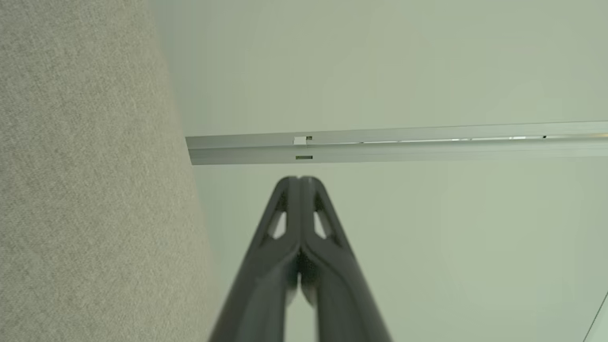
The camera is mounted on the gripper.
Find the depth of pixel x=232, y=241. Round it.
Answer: ~88 centimetres.
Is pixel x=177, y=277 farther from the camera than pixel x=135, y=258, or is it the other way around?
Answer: Pixel x=177, y=277.
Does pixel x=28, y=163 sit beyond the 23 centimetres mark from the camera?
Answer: No.
